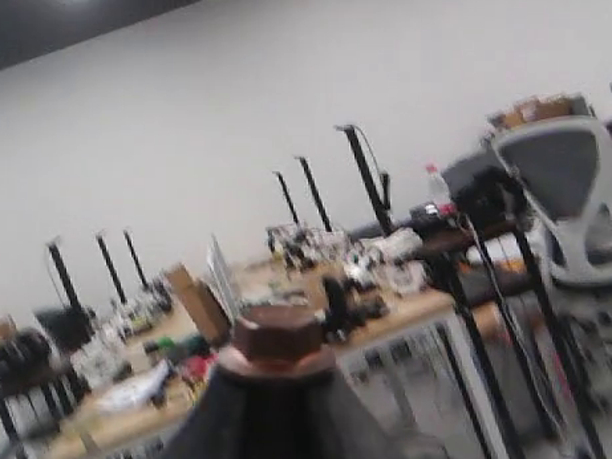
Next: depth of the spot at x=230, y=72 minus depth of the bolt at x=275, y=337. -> Taking the bolt at x=275, y=337 as the reference, the spot at x=230, y=72 is farther away by 5.01 m.
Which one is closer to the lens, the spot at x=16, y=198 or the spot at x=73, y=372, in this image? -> Of the spot at x=16, y=198 and the spot at x=73, y=372, the lower depth value goes to the spot at x=73, y=372.
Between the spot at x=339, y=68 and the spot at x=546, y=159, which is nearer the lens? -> In the depth comparison of the spot at x=546, y=159 and the spot at x=339, y=68, the closer one is the spot at x=546, y=159.
